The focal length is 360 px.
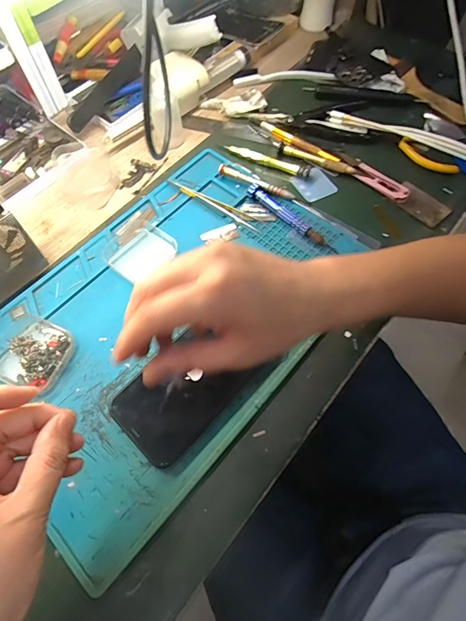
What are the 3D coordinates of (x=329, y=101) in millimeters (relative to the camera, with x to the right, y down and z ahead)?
(130, -285, 484)

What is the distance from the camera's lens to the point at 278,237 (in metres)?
0.391

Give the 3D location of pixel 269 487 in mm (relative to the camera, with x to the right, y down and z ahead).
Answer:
(28, 138, 296)

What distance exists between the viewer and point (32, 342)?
12.83 inches

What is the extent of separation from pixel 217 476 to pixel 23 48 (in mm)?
505

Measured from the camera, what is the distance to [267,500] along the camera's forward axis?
1.632 feet

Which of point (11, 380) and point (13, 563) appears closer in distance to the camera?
point (13, 563)

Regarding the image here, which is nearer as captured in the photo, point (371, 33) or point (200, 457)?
point (200, 457)

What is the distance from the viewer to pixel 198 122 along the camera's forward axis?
1.546 feet

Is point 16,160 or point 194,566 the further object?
point 16,160

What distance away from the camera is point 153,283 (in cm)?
21.6

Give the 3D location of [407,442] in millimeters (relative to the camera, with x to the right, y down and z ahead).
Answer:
(237, 179, 522)

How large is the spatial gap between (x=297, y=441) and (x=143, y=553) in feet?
0.471

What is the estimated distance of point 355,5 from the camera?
1.757ft

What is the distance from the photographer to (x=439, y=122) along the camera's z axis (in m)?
0.468

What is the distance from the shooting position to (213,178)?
421 millimetres

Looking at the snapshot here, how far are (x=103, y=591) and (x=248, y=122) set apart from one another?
0.505 meters

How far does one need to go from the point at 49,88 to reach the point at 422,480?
699 mm

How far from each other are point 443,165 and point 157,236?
13.20 inches

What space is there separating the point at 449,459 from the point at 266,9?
0.705 metres

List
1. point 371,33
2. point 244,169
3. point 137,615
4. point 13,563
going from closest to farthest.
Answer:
point 13,563 → point 137,615 → point 244,169 → point 371,33

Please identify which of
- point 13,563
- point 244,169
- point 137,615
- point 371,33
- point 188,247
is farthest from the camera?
point 371,33

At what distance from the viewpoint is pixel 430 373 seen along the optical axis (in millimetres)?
1131
